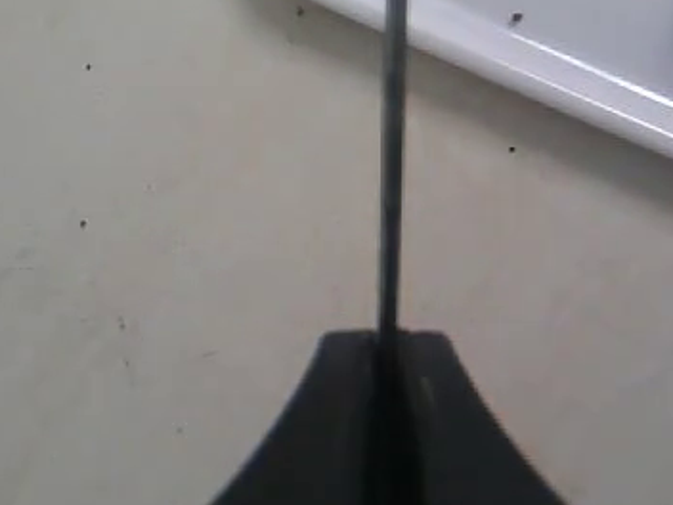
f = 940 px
[INFO] point [649, 318] depth from viewpoint: 29.1 cm
[INFO] measured depth of point [18, 473]: 32.2 cm
[INFO] depth at point [339, 429]: 9.2 cm
[INFO] point [108, 217] distance from viewpoint: 31.4 cm
